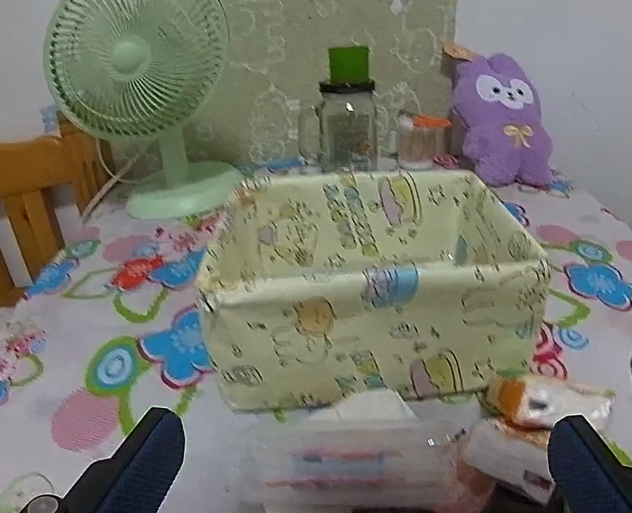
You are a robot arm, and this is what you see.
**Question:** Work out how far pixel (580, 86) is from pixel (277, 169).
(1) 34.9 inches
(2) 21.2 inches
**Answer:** (2)

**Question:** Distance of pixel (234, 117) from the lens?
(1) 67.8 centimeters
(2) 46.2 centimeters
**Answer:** (1)

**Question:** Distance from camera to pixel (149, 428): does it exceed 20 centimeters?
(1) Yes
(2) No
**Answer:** (2)

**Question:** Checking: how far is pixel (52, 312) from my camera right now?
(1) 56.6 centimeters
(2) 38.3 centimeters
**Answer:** (2)

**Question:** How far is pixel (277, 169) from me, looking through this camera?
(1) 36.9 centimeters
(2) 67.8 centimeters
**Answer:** (2)

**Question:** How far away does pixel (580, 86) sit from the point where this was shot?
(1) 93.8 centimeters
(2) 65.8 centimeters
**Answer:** (2)

